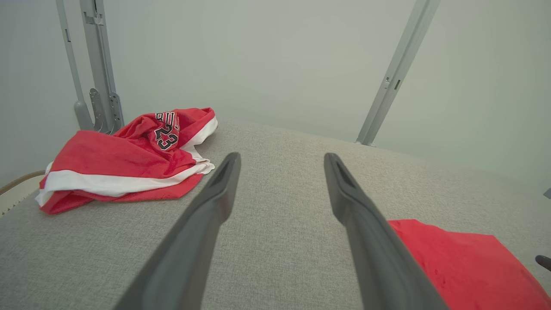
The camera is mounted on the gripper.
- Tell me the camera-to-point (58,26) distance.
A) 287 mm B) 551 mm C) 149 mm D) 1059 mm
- B) 551 mm
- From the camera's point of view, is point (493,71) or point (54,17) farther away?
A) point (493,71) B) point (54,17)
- A) point (493,71)
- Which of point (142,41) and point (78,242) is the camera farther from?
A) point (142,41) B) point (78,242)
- A) point (142,41)
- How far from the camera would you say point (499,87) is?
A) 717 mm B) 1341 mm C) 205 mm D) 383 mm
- A) 717 mm
